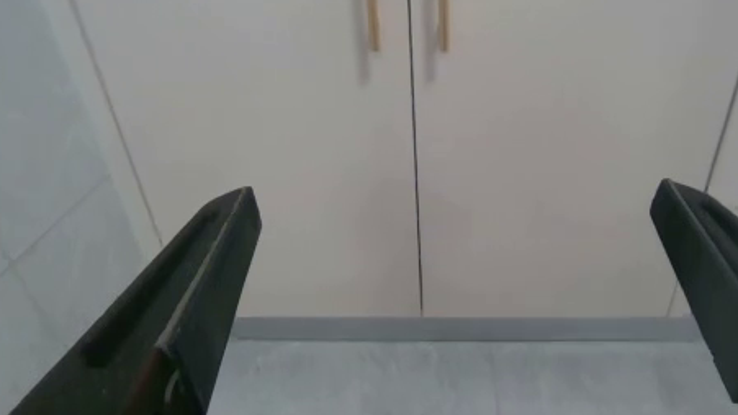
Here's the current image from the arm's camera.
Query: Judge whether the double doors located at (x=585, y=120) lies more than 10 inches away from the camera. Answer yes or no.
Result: yes
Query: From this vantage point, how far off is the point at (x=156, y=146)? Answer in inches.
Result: 31.0
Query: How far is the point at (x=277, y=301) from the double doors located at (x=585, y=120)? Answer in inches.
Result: 22.9
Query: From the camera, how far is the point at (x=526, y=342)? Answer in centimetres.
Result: 97.4
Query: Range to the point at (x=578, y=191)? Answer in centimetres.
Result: 74.3
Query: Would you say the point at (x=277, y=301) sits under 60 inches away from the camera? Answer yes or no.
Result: yes
